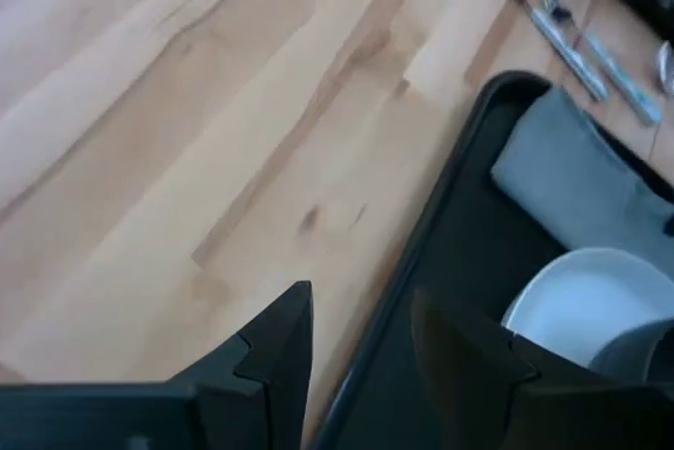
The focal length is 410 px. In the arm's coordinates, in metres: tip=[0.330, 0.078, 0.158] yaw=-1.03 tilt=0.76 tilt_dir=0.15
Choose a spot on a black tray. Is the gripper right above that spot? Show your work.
Black tray: at (479, 248)
Where the gripper would land: (256, 341)
Offset right in the image ≈ 0.171 m
Offset up in the image ≈ 0.076 m
Image right, in the arm's axes = (cos(yaw), sin(yaw)) = (cos(-1.03), sin(-1.03)) = (0.515, -0.857)
Image up, in the arm's axes = (-sin(yaw), cos(yaw)) = (0.857, 0.515)
Move = offset right × image right + offset up × image up = 0.171 × (0.515, -0.857) + 0.076 × (0.857, 0.515) = (0.153, -0.107) m
Target = tip + move = (0.330, 0.078) + (0.153, -0.107) = (0.483, -0.029) m
Distance to move = √(0.153² + (-0.107)²) = 0.187 m
Lined up (within 0.02 m)? 0.187 ≥ 0.02, so no
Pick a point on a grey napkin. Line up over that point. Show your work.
Grey napkin: at (561, 173)
Where the gripper would land: (256, 341)
Offset right in the image ≈ 0.259 m
Offset up in the image ≈ 0.149 m
Image right, in the arm's axes = (cos(yaw), sin(yaw)) = (cos(-1.03), sin(-1.03)) = (0.515, -0.857)
Image up, in the arm's axes = (-sin(yaw), cos(yaw)) = (0.857, 0.515)
Move = offset right × image right + offset up × image up = 0.259 × (0.515, -0.857) + 0.149 × (0.857, 0.515) = (0.261, -0.145) m
Target = tip + move = (0.330, 0.078) + (0.261, -0.145) = (0.591, -0.067) m
Distance to move = √(0.261² + (-0.145)²) = 0.299 m
Lined up before moving (within 0.02 m)? 0.299 ≥ 0.02, so no
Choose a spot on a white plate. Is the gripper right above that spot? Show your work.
White plate: at (599, 293)
Where the gripper would land: (256, 341)
Offset right in the image ≈ 0.287 m
Offset up in the image ≈ 0.045 m
Image right, in the arm's axes = (cos(yaw), sin(yaw)) = (cos(-1.03), sin(-1.03)) = (0.515, -0.857)
Image up, in the arm's axes = (-sin(yaw), cos(yaw)) = (0.857, 0.515)
Move = offset right × image right + offset up × image up = 0.287 × (0.515, -0.857) + 0.045 × (0.857, 0.515) = (0.186, -0.223) m
Target = tip + move = (0.330, 0.078) + (0.186, -0.223) = (0.516, -0.145) m
Distance to move = √(0.186² + (-0.223)²) = 0.290 m
Lined up (within 0.02 m)? 0.290 ≥ 0.02, so no
